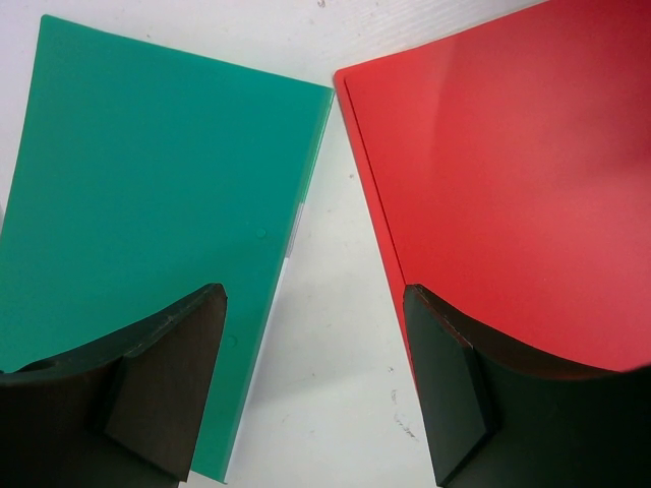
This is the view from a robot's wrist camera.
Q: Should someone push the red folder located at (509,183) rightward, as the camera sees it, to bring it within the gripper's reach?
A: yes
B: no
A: B
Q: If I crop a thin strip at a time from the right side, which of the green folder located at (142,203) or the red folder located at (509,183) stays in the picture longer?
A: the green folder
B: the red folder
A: A
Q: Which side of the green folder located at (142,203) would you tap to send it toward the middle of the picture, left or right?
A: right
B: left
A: B
